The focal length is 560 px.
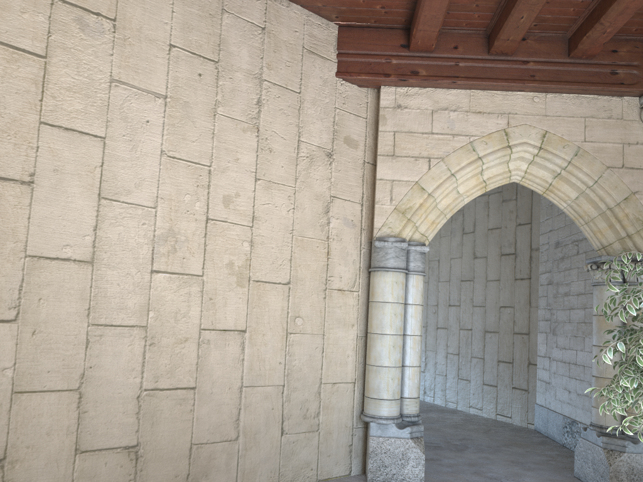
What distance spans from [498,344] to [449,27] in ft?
13.9

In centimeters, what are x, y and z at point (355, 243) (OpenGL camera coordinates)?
(26, 17, -421)

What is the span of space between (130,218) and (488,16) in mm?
2827

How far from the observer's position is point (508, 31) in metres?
3.77

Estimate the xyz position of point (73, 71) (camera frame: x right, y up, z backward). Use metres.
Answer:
(-1.31, 1.03, -2.93)

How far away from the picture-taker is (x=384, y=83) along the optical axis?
4.20 meters

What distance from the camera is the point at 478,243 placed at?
24.8ft

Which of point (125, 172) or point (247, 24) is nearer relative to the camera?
point (125, 172)

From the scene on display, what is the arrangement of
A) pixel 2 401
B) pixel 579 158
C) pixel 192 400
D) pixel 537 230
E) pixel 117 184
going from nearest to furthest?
pixel 2 401 < pixel 117 184 < pixel 192 400 < pixel 579 158 < pixel 537 230

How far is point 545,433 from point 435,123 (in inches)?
150

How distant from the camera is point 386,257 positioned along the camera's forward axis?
4.07 meters

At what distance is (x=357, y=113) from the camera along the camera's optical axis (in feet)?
14.0

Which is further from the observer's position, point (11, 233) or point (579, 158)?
point (579, 158)

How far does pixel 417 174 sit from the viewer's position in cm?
418

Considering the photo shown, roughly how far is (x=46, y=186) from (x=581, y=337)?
188 inches

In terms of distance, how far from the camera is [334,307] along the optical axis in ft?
13.3

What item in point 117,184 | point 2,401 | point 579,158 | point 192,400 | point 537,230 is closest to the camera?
point 2,401

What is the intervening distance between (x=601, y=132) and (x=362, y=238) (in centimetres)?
196

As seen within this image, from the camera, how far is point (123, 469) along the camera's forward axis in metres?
3.03

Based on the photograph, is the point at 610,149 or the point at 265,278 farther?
the point at 610,149

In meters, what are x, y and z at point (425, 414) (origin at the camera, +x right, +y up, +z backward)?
(1.32, -1.88, -7.07)

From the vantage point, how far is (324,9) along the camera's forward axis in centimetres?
395

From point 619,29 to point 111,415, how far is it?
156 inches
